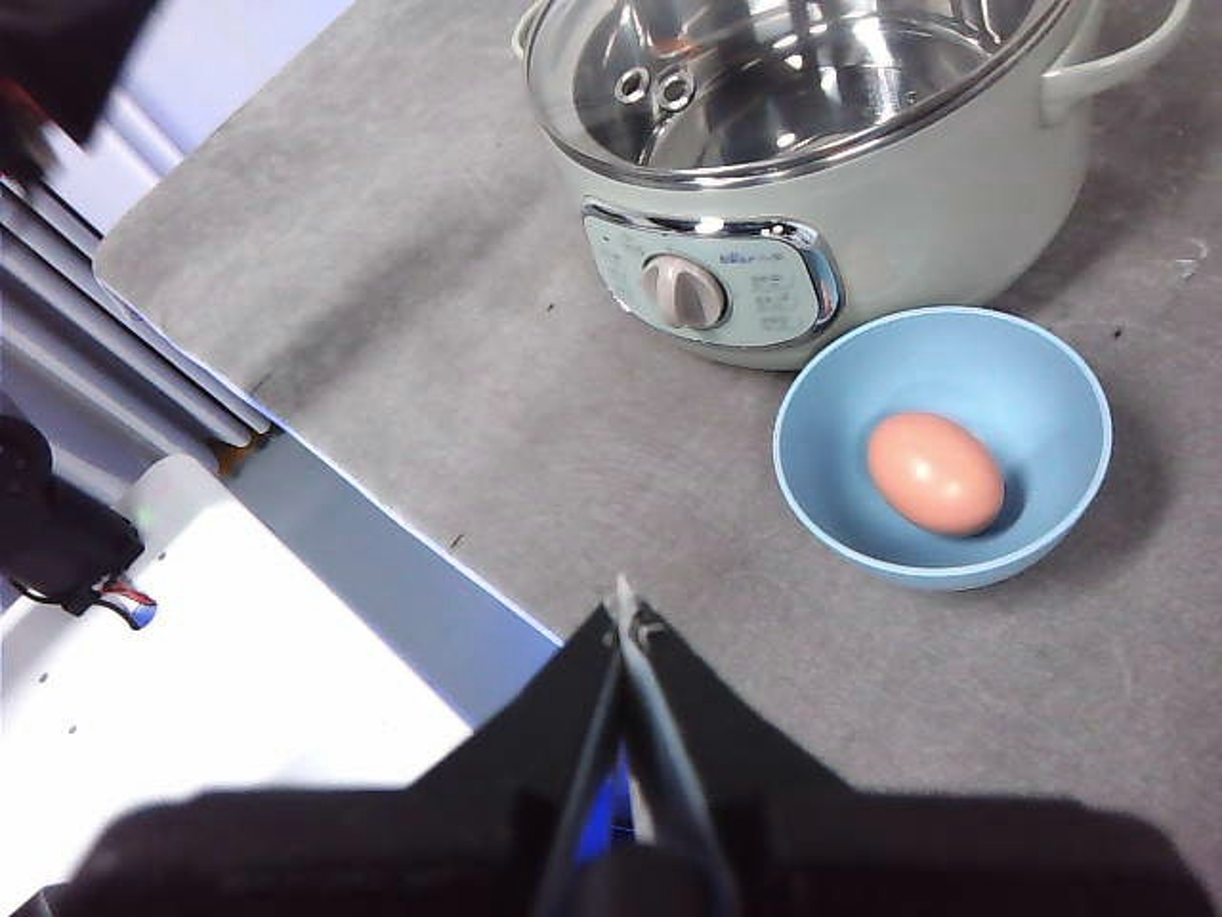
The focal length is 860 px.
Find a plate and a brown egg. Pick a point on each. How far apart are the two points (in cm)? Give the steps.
Plate: pixel (1041, 392), depth ≈ 34.3 cm
Brown egg: pixel (936, 472), depth ≈ 33.4 cm
Offset across the image ≈ 5.5 cm
Depth offset = 34.3 - 33.4 = 0.9 cm
Distance = sqrt(offset across the image^2 + depth offset^2) = sqrt(5.5^2 + 0.9^2) = 5.6 cm
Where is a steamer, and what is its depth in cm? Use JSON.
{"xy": [841, 182], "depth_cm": 31.2}
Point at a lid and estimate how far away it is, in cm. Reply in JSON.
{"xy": [764, 86], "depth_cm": 46.3}
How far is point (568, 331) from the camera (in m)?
0.504
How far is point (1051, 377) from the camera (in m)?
0.337
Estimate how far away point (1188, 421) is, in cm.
35.2
